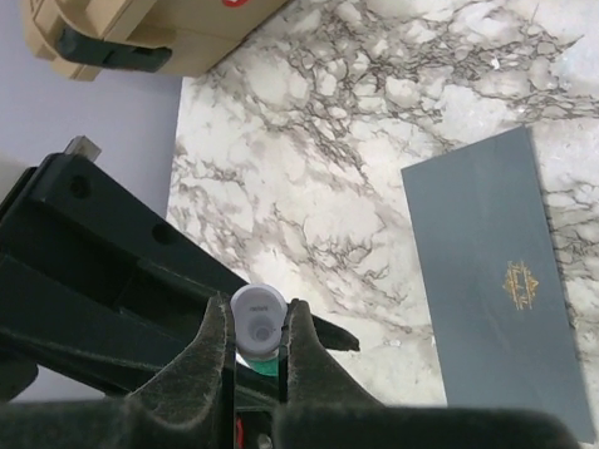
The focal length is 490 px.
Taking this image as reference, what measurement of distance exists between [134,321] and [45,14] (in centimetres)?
42.3

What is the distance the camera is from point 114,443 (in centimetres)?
4.0

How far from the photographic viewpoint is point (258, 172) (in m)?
0.585

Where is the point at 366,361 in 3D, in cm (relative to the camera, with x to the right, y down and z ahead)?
(6.4, 13.3, 47.3)

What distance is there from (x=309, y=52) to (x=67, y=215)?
0.400m

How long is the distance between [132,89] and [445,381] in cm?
57.6

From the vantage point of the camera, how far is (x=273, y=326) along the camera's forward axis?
0.137 metres

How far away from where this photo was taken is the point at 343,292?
0.491 m

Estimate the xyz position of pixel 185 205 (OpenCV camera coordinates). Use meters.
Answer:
(-0.167, -0.028, 0.719)

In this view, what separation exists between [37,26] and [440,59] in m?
0.384

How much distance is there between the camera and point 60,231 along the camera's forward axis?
0.169 meters

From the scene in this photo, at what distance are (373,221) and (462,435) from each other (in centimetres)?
43.2

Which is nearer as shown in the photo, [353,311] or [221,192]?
[353,311]

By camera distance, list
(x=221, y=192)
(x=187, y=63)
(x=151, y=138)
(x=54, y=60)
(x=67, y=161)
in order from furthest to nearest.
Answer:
(x=151, y=138), (x=221, y=192), (x=187, y=63), (x=54, y=60), (x=67, y=161)

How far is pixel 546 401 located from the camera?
345 mm

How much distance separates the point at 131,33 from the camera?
1.571 feet

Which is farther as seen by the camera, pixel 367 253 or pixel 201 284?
pixel 367 253

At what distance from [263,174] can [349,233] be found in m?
0.149

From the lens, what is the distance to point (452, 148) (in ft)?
1.301

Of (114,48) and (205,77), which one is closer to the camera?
(114,48)

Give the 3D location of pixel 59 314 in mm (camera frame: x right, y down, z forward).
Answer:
(-77, 29, 155)

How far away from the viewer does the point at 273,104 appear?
559 millimetres

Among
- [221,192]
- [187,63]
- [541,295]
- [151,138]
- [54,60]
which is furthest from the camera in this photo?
[151,138]
